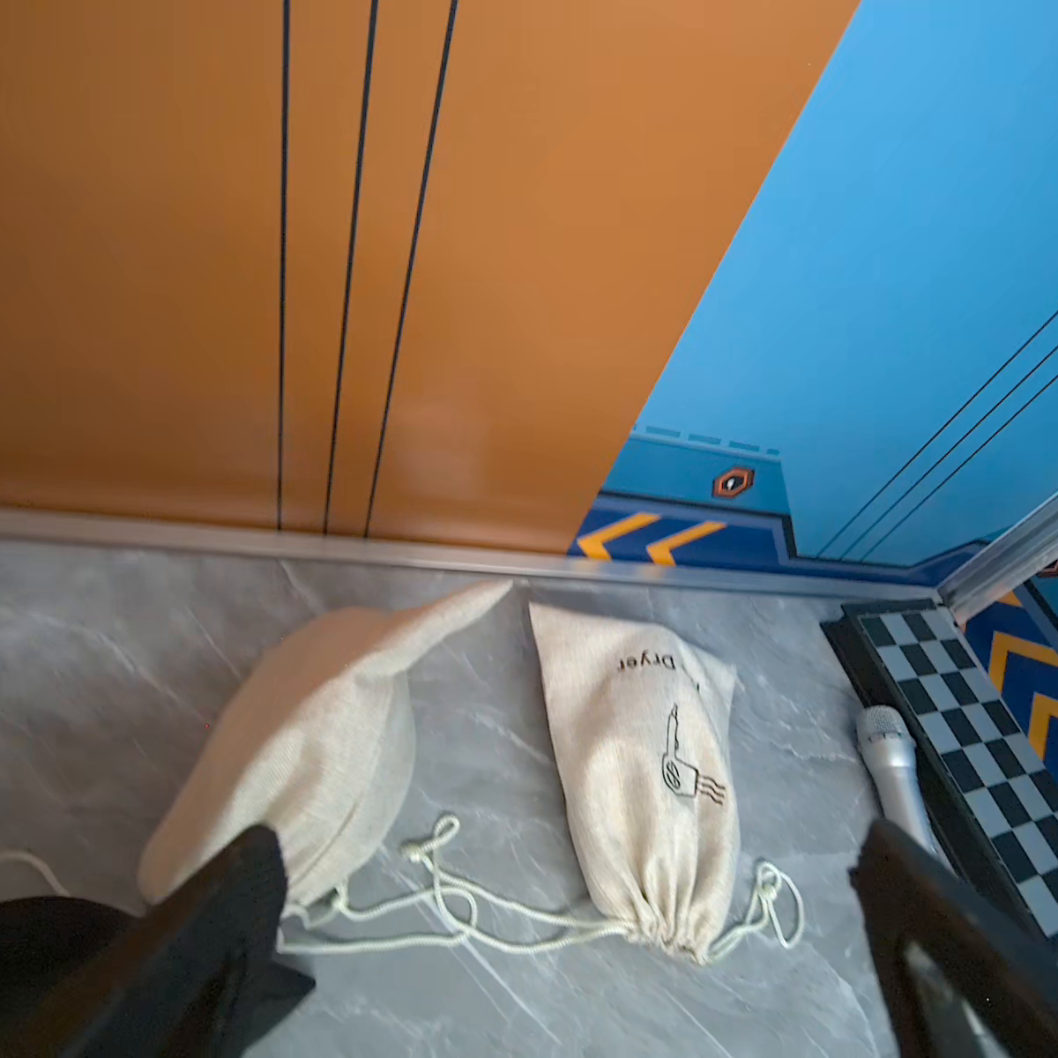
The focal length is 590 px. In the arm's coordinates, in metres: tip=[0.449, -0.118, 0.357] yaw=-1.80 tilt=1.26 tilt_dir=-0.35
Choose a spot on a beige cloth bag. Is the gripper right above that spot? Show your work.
Beige cloth bag: at (635, 692)
Spot straight below the gripper: (347, 1053)
Error right in the picture: about 0.151 m
Error up in the picture: about 0.193 m
Picture right, in the arm's axes = (cos(yaw), sin(yaw)) = (cos(-1.80), sin(-1.80)) = (-0.227, -0.974)
Picture up, in the arm's axes = (-sin(yaw), cos(yaw)) = (0.974, -0.227)
Move = error right * picture right + error up * picture up = 0.151 * (-0.227, -0.974) + 0.193 * (0.974, -0.227) = (0.154, -0.191) m
New position = tip + move = (0.449, -0.118) + (0.154, -0.191) = (0.603, -0.309) m
Length of the move = sqrt(0.154^2 + (-0.191)^2) = 0.245 m
Lined up (within 0.02 m)? 0.245 >= 0.02, so no
